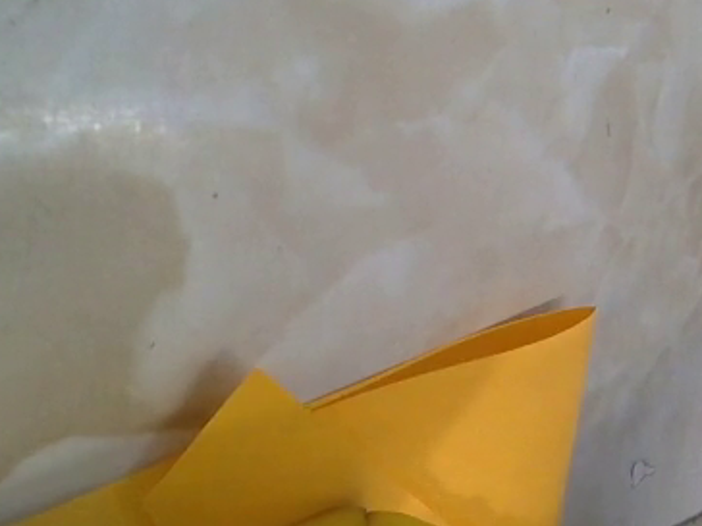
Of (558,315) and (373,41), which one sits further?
(558,315)

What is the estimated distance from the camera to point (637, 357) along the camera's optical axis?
0.16 meters

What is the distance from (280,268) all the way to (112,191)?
0.069ft

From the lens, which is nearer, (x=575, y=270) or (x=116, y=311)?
(x=116, y=311)

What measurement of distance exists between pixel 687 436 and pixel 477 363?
0.13 metres

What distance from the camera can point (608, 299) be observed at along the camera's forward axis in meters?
0.14

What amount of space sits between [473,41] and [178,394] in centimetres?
5.6

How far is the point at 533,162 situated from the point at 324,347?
47 mm

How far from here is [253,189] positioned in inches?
2.89

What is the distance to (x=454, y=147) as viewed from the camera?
9.6 centimetres

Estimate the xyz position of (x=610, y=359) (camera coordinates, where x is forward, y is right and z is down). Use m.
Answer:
(0.150, 0.052, 0.019)

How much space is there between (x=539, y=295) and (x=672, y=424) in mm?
93

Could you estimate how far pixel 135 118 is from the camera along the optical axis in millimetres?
63

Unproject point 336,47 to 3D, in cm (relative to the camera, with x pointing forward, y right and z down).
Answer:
(7.8, -0.1, -2.2)

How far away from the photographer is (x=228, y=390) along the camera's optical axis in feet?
0.25

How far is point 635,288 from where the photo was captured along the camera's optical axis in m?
0.15

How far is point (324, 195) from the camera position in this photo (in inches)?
3.18

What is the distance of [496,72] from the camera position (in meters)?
0.10

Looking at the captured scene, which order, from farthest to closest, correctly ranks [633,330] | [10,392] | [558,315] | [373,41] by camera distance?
[633,330]
[558,315]
[373,41]
[10,392]

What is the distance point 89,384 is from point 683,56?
13.0 centimetres

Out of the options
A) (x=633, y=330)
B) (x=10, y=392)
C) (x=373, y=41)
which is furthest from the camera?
(x=633, y=330)

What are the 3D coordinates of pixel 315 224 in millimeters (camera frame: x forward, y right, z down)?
(81, -4, -4)

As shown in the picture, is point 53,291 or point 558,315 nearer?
point 53,291
